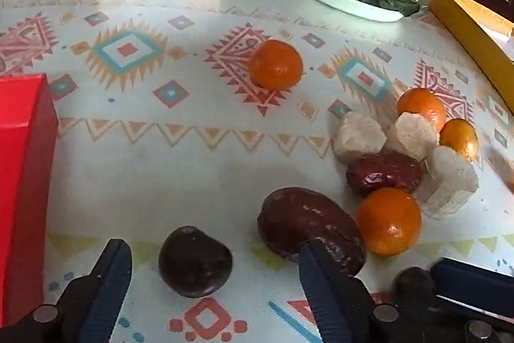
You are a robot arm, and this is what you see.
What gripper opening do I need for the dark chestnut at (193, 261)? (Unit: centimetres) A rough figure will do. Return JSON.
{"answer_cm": 3}
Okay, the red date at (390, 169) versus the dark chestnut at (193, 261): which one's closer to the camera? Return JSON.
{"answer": "dark chestnut"}
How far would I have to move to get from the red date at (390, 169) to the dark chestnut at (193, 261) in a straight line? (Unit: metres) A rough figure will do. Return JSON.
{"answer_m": 0.11}
